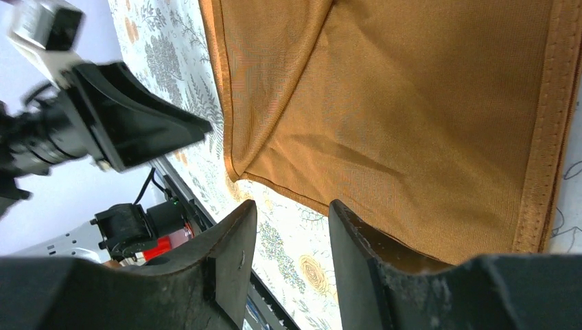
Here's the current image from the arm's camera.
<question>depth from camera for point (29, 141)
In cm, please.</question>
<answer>Estimated at 27.2 cm.</answer>
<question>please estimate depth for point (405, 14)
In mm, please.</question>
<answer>Maybe 126 mm.</answer>
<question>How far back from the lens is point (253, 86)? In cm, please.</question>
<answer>It's about 23.6 cm away.</answer>
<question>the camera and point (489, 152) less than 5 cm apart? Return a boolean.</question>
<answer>false</answer>
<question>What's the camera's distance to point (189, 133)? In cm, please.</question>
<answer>Roughly 28.2 cm from the viewpoint.</answer>
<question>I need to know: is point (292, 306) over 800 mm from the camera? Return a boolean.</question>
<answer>false</answer>
